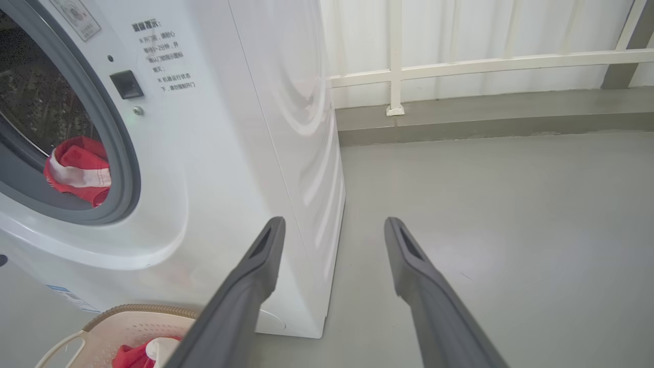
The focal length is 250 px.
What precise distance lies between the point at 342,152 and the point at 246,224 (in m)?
0.85

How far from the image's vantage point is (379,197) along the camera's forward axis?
797mm

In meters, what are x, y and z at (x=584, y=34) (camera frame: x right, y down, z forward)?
(0.935, -0.614, 0.833)

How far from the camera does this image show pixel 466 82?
1.10 m

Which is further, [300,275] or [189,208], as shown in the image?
[300,275]

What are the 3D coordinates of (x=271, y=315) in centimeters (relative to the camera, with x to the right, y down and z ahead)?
(-9.1, 18.5, 41.8)

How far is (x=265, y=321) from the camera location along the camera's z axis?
43.9 centimetres

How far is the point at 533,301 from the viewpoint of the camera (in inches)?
18.63

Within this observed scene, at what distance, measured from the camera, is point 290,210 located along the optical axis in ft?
1.04

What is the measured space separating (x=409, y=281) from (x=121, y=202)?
1.224ft

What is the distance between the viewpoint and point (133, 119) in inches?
9.28

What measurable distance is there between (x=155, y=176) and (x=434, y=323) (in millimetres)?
312

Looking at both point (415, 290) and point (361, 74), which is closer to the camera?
point (415, 290)

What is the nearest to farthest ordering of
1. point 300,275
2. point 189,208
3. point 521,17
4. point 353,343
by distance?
point 189,208, point 300,275, point 353,343, point 521,17

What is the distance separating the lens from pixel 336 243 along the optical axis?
635 millimetres

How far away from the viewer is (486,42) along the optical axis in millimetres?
930

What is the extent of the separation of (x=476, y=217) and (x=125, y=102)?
0.74m

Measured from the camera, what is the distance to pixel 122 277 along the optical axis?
41.3 cm

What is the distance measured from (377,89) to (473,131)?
45.3 cm

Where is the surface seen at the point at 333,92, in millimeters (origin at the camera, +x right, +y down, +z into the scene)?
(36, -531, 1186)

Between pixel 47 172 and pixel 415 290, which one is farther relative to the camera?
pixel 47 172

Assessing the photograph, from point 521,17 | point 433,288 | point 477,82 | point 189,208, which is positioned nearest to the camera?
point 433,288
